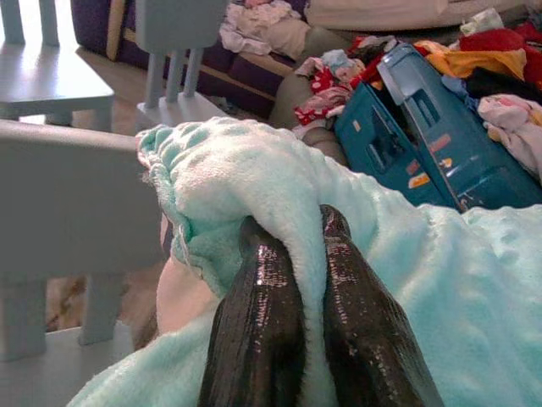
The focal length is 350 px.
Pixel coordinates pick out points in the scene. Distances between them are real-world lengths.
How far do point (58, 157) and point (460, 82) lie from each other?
867 millimetres

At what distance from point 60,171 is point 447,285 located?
338mm

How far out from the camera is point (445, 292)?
0.354 feet

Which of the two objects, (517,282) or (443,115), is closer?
(517,282)

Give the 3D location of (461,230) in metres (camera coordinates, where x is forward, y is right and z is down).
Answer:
(0.138, 0.075, 0.009)

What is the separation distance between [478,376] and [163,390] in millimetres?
80

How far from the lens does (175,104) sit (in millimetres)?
1091

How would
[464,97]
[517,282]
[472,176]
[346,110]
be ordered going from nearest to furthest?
[517,282]
[472,176]
[464,97]
[346,110]

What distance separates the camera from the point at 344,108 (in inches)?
42.92

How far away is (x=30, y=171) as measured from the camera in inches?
12.16

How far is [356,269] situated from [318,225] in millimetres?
15

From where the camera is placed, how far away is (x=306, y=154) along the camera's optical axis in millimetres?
129

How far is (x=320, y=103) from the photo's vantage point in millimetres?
1135

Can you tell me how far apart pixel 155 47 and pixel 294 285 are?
98.8 centimetres

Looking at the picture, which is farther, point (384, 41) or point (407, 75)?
point (384, 41)

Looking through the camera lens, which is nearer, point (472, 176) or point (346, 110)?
point (472, 176)

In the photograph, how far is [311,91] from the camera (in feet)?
4.05

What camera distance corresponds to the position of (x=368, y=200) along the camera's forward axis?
5.42 inches

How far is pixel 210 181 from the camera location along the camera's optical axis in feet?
0.30

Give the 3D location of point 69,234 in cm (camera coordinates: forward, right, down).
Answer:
(36.7, -21.9, 3.0)

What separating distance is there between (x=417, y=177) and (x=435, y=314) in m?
0.70

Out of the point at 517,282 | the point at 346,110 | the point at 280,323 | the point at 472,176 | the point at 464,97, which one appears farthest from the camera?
the point at 346,110

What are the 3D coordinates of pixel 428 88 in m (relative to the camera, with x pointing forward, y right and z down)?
(0.834, 0.378, -0.289)
